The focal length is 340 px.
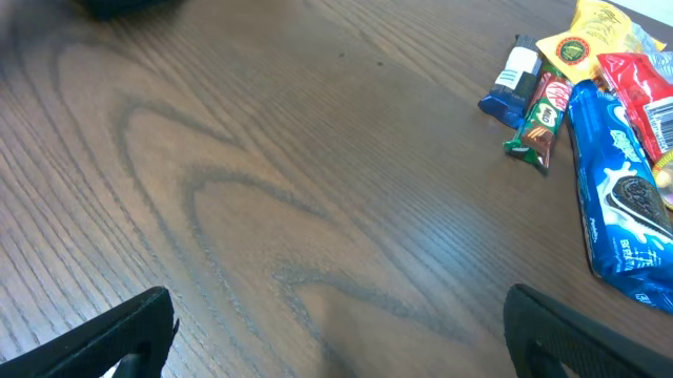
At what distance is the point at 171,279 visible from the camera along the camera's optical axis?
0.649 feet

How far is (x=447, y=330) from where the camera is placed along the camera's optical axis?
197 millimetres

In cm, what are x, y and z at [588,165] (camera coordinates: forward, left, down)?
(24.8, -18.7, -1.6)

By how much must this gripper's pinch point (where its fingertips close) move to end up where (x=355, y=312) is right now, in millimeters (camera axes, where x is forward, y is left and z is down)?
(103, -13, 38)

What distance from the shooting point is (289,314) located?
7.61 inches

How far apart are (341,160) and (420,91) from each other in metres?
0.11

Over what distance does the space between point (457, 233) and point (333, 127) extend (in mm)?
125

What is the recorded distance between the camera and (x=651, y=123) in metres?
0.28

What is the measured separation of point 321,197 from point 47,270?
0.549 ft

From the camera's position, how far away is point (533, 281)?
219 millimetres

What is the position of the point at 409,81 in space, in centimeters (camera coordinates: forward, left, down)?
(32.2, -7.2, -10.0)

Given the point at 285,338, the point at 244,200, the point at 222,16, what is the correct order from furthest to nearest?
the point at 222,16
the point at 244,200
the point at 285,338

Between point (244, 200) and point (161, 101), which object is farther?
point (161, 101)

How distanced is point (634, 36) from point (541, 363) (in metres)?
0.41

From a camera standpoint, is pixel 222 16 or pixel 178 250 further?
pixel 222 16

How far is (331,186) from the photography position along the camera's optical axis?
24.5cm

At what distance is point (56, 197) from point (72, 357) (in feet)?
0.68

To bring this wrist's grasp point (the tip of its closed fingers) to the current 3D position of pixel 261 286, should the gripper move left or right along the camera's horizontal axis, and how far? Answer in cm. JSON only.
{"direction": "left", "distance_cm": 4.2}

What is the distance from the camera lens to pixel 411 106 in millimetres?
302

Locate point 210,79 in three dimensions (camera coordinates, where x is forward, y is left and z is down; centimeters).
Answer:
(29.7, 10.7, -9.5)

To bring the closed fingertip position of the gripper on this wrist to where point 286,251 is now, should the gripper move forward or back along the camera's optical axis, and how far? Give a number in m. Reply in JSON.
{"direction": "forward", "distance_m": 0.120}

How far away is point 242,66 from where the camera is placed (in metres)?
0.31

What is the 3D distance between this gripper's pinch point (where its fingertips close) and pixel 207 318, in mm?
122

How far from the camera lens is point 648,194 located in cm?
21.2

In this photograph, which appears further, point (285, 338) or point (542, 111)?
point (542, 111)

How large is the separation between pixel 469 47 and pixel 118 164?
0.35 m

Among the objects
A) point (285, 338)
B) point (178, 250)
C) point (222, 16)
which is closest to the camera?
point (285, 338)
